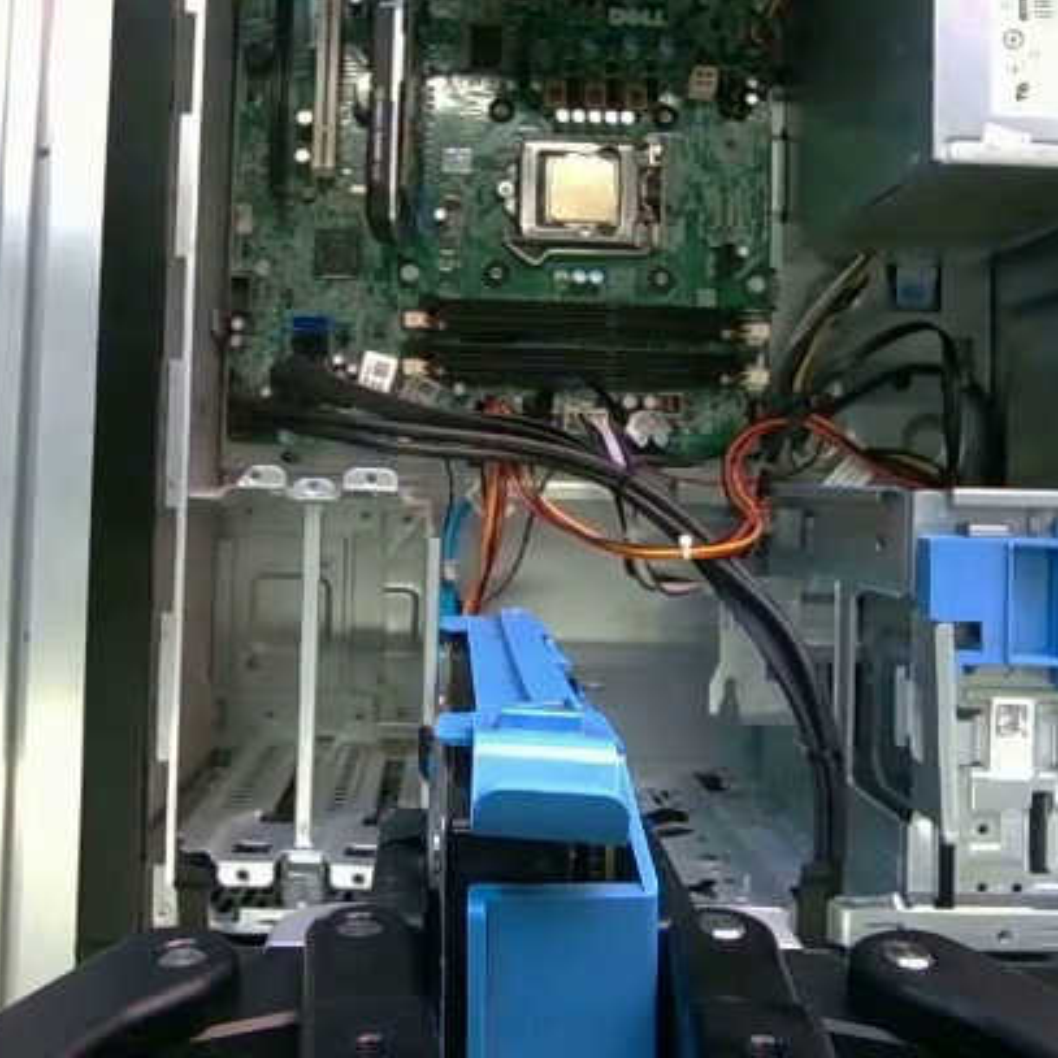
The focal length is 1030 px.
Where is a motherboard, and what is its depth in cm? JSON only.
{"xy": [503, 133], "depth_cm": 46.5}
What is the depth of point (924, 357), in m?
0.47
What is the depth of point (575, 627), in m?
0.47
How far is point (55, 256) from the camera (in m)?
0.48
